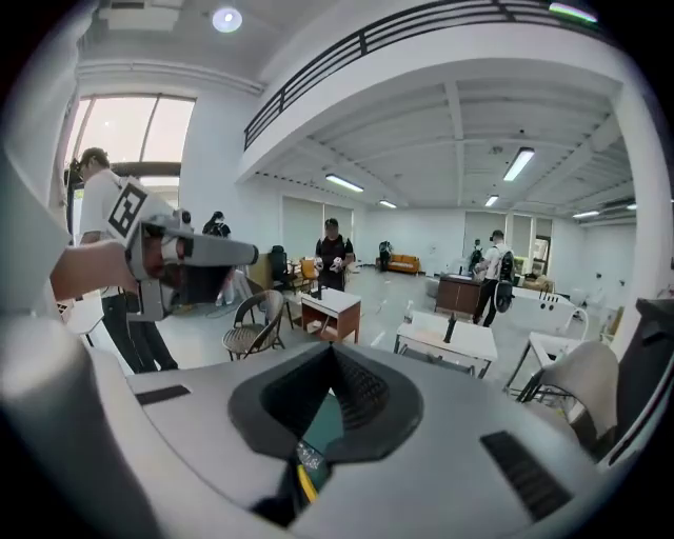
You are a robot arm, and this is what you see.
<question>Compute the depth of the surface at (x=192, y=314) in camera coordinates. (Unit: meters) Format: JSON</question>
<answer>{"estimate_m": 2.140}</answer>
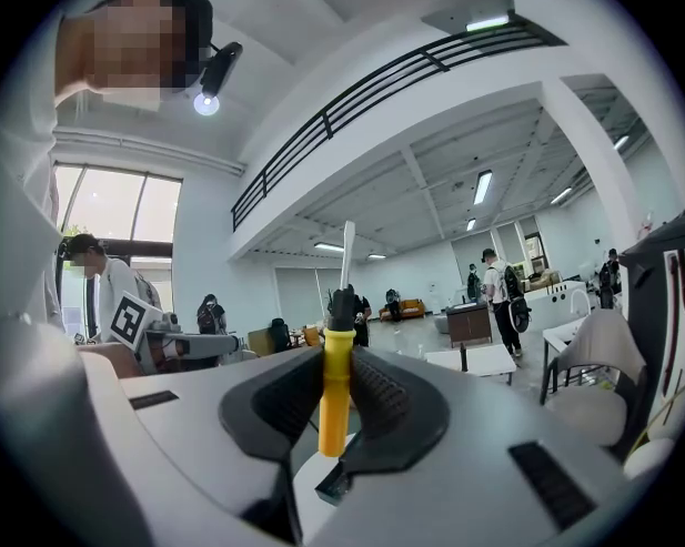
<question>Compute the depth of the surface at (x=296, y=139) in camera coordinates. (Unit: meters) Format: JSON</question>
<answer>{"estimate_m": 2.175}</answer>
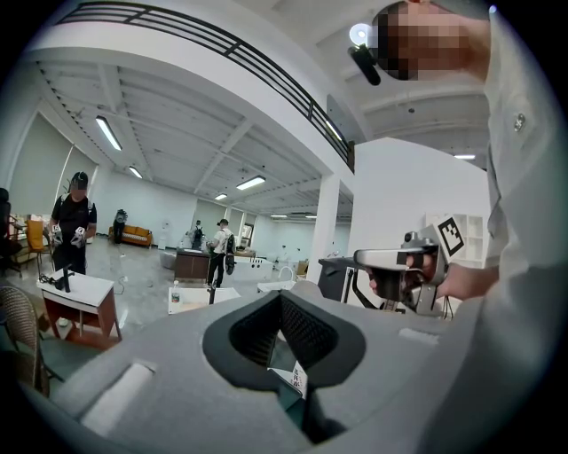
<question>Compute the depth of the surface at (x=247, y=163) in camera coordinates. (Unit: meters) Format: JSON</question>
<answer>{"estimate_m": 2.531}</answer>
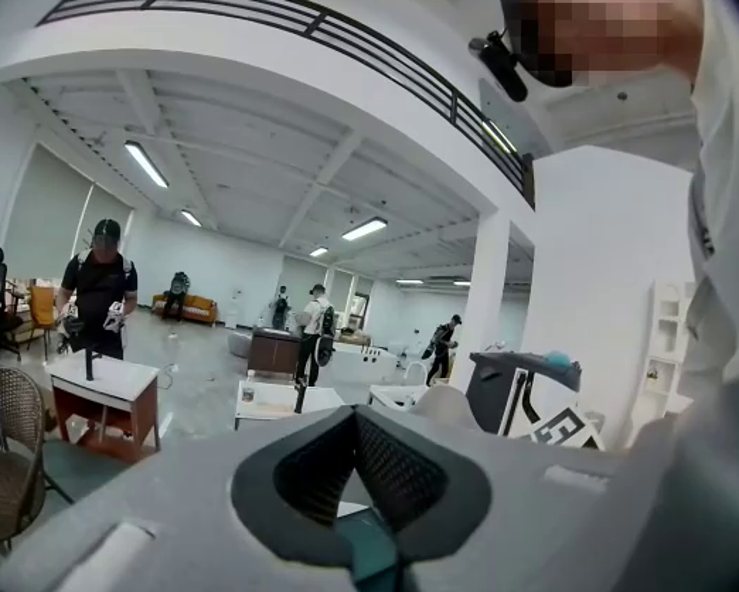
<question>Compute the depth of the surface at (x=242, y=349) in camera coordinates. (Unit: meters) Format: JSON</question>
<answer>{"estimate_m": 3.729}</answer>
